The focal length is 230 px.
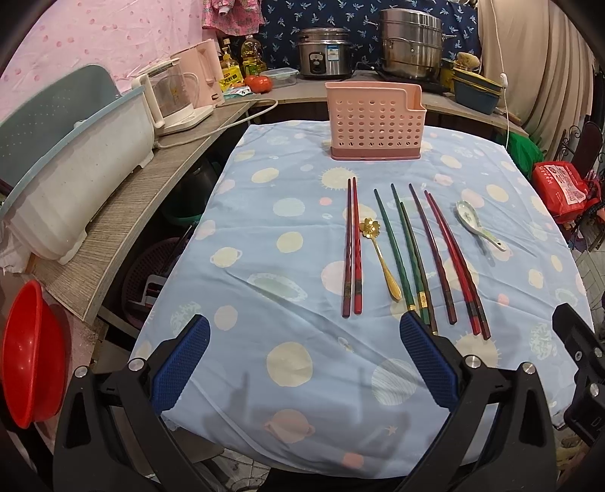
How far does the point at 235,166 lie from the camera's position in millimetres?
464

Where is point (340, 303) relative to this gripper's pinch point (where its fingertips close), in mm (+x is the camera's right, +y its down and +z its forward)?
(41, 27, 111)

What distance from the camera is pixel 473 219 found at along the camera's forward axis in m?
0.287

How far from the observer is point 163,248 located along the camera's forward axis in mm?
611

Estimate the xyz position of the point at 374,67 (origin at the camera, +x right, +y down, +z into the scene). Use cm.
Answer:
(36.9, -90.8, 89.4)

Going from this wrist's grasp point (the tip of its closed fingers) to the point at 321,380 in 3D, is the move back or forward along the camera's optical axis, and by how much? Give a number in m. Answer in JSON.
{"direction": "forward", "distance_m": 0.061}

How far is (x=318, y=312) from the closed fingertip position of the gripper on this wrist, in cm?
11.5

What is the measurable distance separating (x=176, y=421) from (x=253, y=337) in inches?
5.37

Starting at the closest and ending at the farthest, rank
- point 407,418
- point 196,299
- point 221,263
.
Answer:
point 407,418
point 196,299
point 221,263

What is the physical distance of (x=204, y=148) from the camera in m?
0.441

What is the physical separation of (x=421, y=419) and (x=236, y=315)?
0.224 meters

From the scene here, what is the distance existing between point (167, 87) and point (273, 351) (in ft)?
2.211

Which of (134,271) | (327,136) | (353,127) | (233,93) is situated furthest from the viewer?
(233,93)

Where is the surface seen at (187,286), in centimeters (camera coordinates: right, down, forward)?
(-15.4, 5.5, 28.1)

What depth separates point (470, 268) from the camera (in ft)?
0.792

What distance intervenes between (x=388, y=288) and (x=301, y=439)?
0.183 metres

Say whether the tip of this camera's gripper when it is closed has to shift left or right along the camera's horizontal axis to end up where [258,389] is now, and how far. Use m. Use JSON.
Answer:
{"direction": "left", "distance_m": 0.042}

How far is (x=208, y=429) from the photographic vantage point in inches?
6.38

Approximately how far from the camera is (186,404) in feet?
0.588

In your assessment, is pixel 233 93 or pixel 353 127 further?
pixel 233 93

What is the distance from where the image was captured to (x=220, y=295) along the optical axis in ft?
0.869

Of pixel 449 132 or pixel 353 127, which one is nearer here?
pixel 353 127

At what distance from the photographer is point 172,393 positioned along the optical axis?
65 mm

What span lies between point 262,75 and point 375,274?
888 millimetres

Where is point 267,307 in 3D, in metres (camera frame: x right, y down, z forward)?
(-0.039, 0.069, 0.249)

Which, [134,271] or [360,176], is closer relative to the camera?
[360,176]

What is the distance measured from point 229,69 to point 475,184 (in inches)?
38.22
